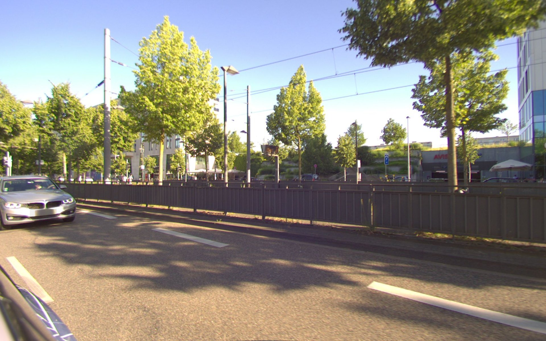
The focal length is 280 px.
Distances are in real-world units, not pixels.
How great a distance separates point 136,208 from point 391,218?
9.35 meters

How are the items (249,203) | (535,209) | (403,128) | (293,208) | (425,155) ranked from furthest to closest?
(403,128)
(425,155)
(249,203)
(293,208)
(535,209)

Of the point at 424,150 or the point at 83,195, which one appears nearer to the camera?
the point at 83,195

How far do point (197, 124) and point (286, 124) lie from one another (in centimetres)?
879

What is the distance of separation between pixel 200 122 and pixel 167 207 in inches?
134

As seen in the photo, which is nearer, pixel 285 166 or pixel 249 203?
pixel 249 203

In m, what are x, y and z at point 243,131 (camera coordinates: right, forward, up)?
(-2.04, 22.94, 3.01)

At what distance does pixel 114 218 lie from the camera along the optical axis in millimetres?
9715

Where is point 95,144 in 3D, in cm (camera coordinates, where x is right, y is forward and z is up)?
(-2683, 4387, 371)

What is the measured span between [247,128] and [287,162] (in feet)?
117

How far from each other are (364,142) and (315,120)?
35.2 m

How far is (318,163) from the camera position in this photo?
44692 mm

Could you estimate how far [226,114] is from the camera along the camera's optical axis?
8.72 meters

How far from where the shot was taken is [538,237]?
4.35 m

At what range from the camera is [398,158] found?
159 ft

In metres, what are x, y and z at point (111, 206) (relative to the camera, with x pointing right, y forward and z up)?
(-6.75, 12.14, -1.54)

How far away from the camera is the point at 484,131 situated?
561 inches

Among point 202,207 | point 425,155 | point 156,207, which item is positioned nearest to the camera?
point 202,207

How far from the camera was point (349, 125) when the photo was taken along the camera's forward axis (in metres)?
55.6

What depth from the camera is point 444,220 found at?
510cm

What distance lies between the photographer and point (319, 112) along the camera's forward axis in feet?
67.2

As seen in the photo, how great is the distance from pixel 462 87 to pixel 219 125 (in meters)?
21.4

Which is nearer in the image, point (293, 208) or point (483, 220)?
point (483, 220)
